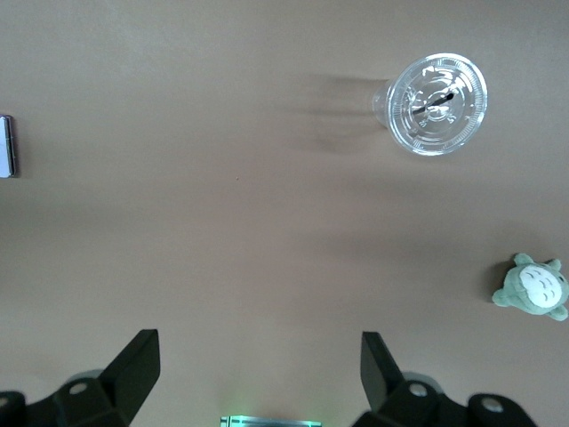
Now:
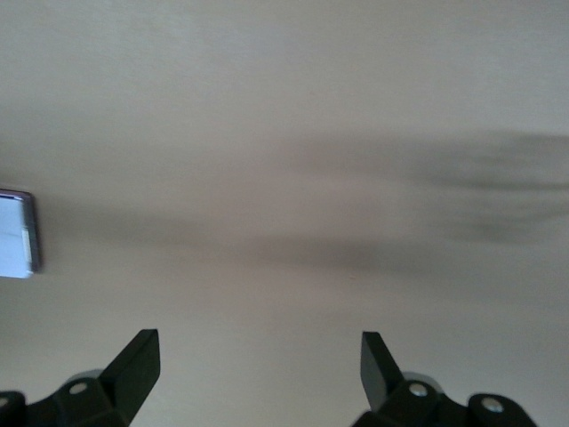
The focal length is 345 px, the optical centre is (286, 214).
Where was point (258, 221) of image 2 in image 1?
[169, 136]
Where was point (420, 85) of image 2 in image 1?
[265, 44]
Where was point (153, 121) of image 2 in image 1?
[96, 65]
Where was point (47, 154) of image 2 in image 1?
[23, 87]
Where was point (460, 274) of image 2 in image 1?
[309, 175]
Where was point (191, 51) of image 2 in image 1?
[119, 19]
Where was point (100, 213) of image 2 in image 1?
[60, 131]
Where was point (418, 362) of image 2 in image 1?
[289, 245]
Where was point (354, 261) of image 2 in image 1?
[236, 166]
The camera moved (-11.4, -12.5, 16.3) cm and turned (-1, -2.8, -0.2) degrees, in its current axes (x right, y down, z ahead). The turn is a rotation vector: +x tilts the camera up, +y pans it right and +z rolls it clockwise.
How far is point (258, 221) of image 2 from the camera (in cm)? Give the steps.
Same point in image 1: (169, 136)
Lens distortion: small
Without the rotation = (169, 136) rotated by (1, 2.8, 0.2) degrees = (187, 131)
Disparity in y = 131 - 221 = -90 px
Pixels from centre = 131 - 214 = -83 px
Depth = (focal length * move down - pixels from centre * move ahead) / disparity = (345 * (-12.5) - (-83) * 16.3) / (-90) = (-4312.5 - (-1352.9)) / (-90) = -2959.6 / (-90) = 32.9 cm
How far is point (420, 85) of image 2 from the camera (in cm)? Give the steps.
Same point in image 1: (265, 44)
Lens distortion: small
Without the rotation = (265, 44) rotated by (1, 2.8, 0.2) degrees = (282, 37)
Disparity in x = 282 - 420 = -138 px
Pixels from centre = 282 - 286 = -4 px
Depth = (focal length * move right - pixels from centre * move ahead) / disparity = (345 * (-11.4) - (-4) * 16.3) / (-138) = (-3933 - (-65.2)) / (-138) = -3867.8 / (-138) = 28.0 cm
